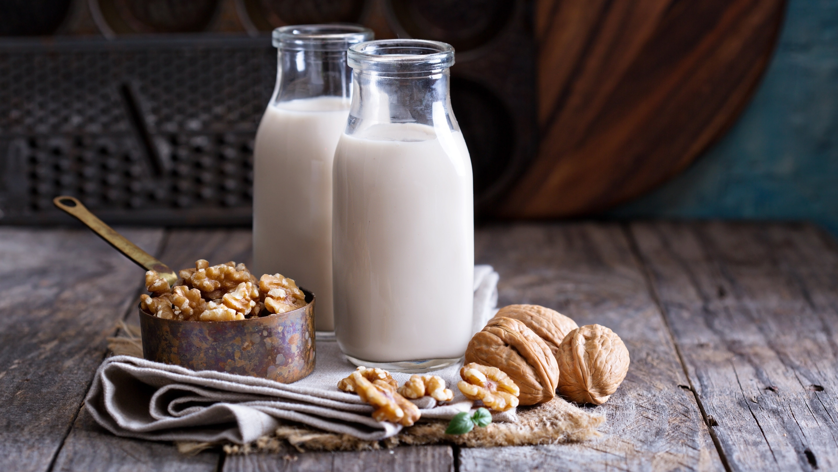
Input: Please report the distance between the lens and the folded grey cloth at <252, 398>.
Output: About 59.7cm.
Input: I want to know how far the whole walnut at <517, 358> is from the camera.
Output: About 61.7cm.
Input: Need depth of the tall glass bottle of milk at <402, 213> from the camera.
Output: About 62.1cm.
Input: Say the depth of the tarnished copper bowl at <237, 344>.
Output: About 60.6cm.
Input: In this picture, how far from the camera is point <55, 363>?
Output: About 69.4cm.
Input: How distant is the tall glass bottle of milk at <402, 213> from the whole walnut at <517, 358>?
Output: About 9.1cm.
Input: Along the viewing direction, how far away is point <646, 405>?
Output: About 63.4cm.
